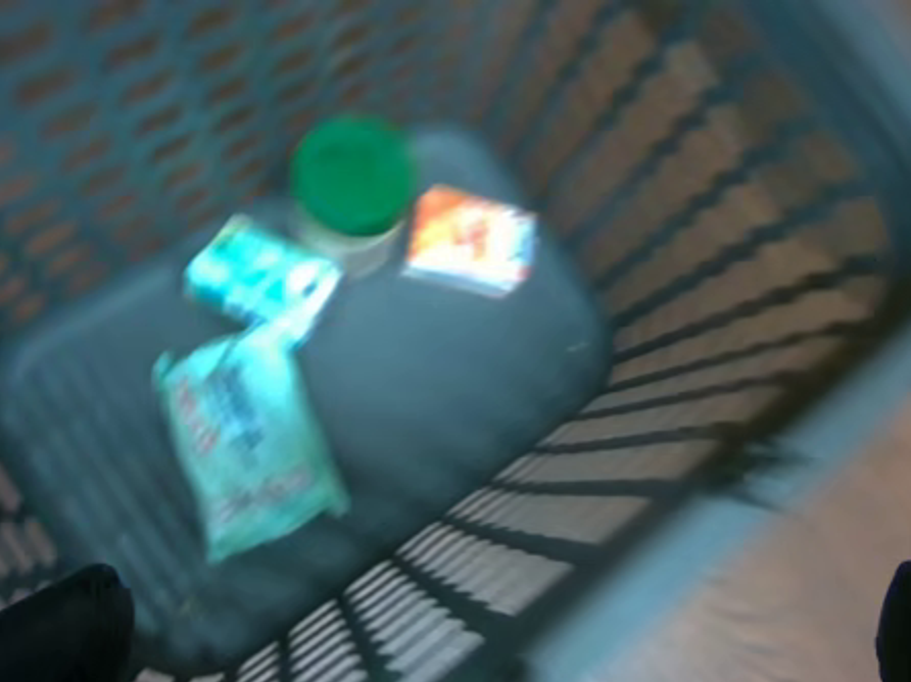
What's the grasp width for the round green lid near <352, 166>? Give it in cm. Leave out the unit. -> 6.5
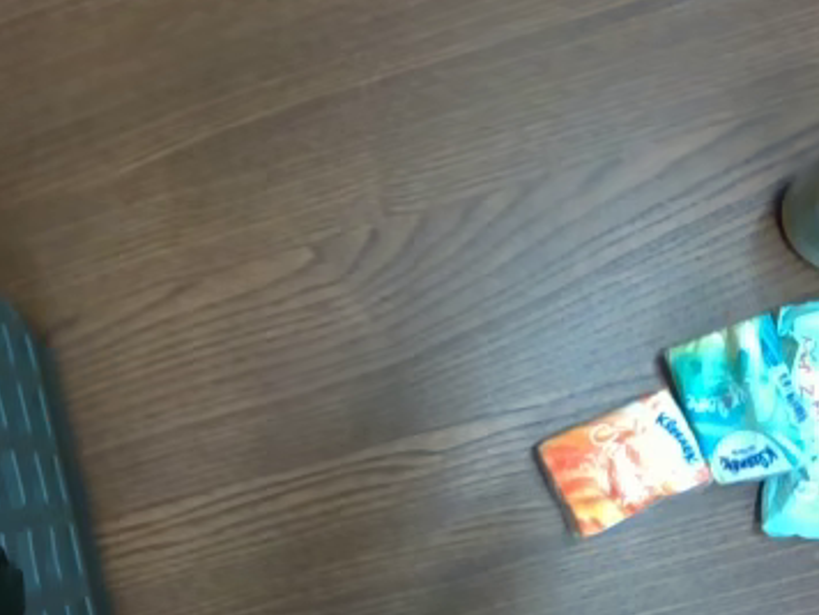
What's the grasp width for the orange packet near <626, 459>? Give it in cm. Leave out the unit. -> 4.8
